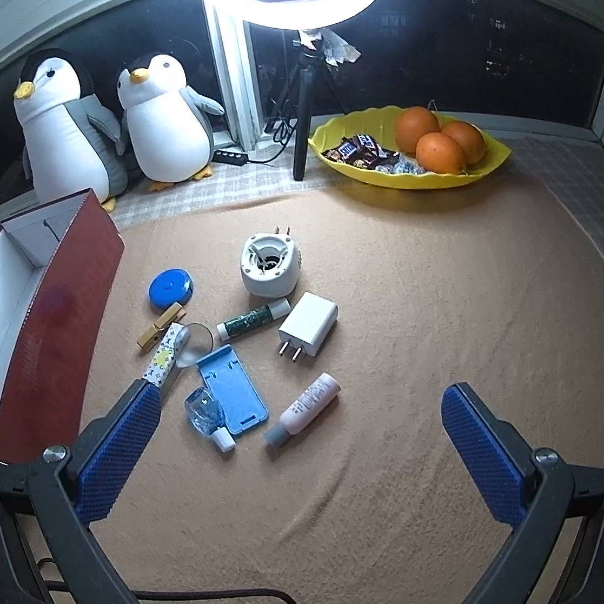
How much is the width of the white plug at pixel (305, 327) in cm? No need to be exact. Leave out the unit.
4
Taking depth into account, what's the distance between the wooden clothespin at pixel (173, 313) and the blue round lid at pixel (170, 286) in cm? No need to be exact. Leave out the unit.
4
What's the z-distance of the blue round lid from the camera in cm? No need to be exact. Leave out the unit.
34
